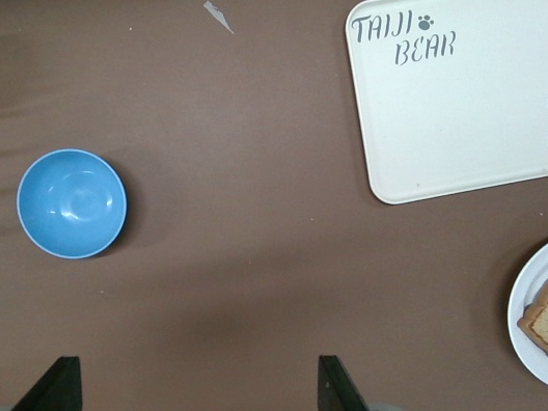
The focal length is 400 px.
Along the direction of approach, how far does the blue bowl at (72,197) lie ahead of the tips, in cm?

The blue bowl at (72,197) is 36.4 centimetres ahead.

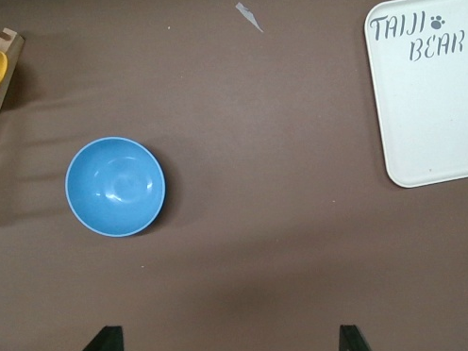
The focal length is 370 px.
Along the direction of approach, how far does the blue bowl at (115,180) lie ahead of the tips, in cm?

The blue bowl at (115,180) is 36.4 centimetres ahead.

